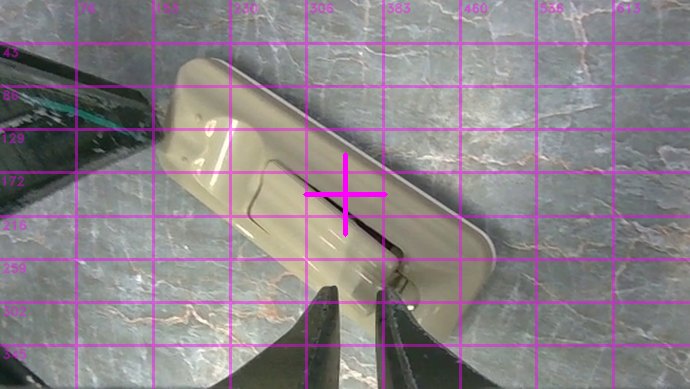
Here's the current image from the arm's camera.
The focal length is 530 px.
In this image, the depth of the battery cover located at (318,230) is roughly 6.5 inches.
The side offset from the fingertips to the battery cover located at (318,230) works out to 0.5 inches to the left.
